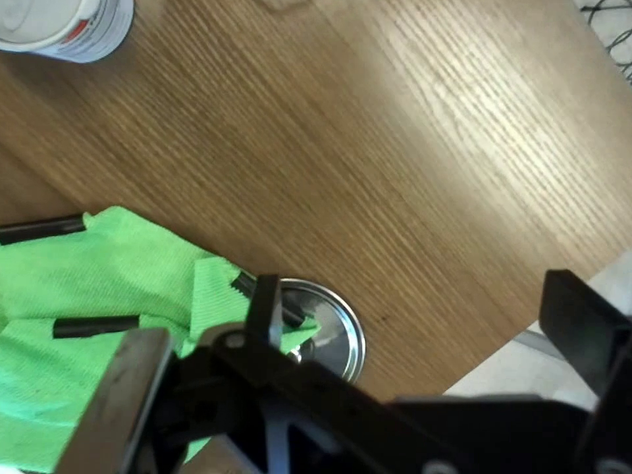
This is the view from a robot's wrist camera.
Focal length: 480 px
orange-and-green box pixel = Not in the image
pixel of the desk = (x=490, y=330)
